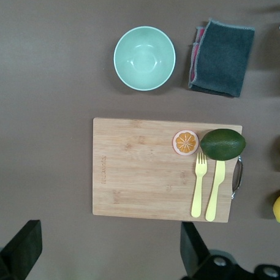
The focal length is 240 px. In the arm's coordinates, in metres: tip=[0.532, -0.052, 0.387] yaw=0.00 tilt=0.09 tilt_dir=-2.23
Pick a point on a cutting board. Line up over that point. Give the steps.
Cutting board: pixel (140, 171)
Where the gripper would land: (132, 136)
Error right in the picture ~ 0.017 m
Error up in the picture ~ -0.082 m
Picture right, in the arm's axes = (cos(yaw), sin(yaw)) = (cos(0.00), sin(0.00)) = (1.000, 0.000)
Picture up, in the arm's axes = (-sin(yaw), cos(yaw)) = (0.000, 1.000)
Move = error right * picture right + error up * picture up = 0.017 * (1.000, 0.000) + (-0.082) * (0.000, 1.000) = (0.017, -0.082) m
New position = tip + move = (0.532, -0.052) + (0.017, -0.082) = (0.549, -0.134) m
Distance to move = sqrt(0.017**2 + (-0.082)**2) = 0.084 m
Lined up before moving (within 0.02 m)? 0.084 >= 0.02, so no
